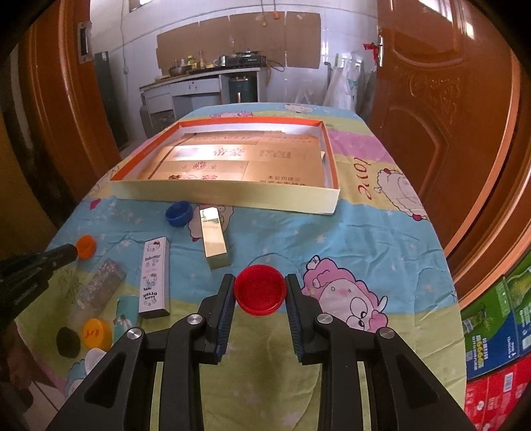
To shove the blue cap at (x=179, y=213) toward the middle of the image, which side of it do you press on, right or left?
Answer: left
If you covered the half of the photo that doesn't show the blue cap at (x=179, y=213), which half would stay visible, left or right?
Answer: left
If this photo were rotated 180 degrees, which would then sit nearer the bottom edge, the red cap at (x=261, y=287) or the blue cap at (x=179, y=213)?
Answer: the blue cap
Would a camera move just long enough to touch the red cap at (x=261, y=287) be too short to touch the blue cap at (x=179, y=213)?
Answer: yes
If the camera fired its flash, would the blue cap at (x=179, y=213) catch less of that light than the red cap at (x=261, y=287)?
Answer: yes
